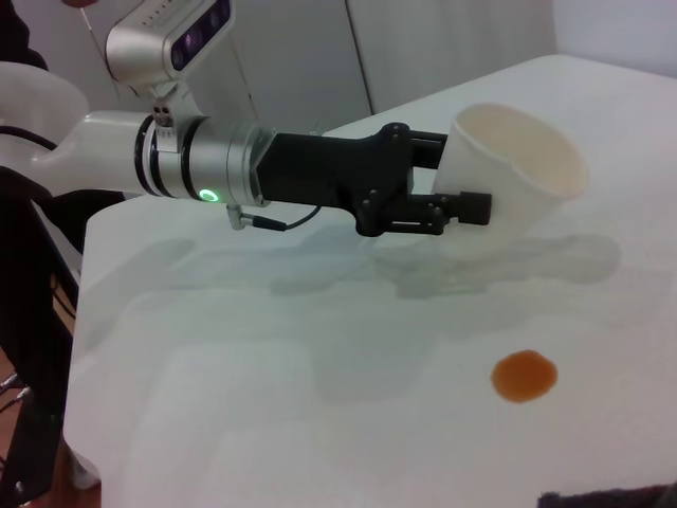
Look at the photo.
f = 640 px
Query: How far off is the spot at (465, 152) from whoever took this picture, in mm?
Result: 355 mm
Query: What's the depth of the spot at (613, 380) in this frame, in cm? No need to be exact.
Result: 32 cm
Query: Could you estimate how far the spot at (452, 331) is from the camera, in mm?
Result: 378 mm
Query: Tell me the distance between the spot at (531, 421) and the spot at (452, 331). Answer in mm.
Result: 84 mm
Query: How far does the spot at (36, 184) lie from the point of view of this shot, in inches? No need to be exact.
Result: 16 in
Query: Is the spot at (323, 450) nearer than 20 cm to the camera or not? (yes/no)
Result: no
